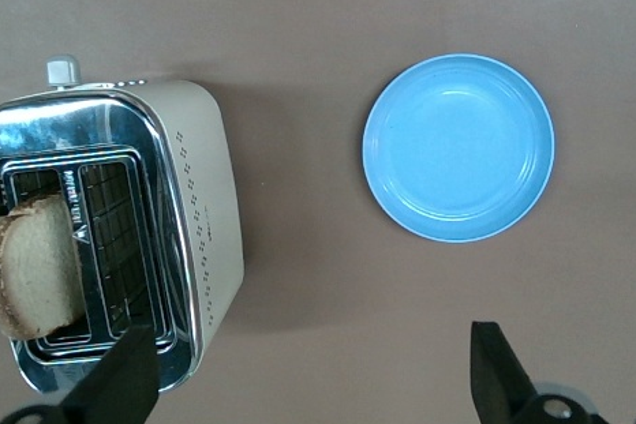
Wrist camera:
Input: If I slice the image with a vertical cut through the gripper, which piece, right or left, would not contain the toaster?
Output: right
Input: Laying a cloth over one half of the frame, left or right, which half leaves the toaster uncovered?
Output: right
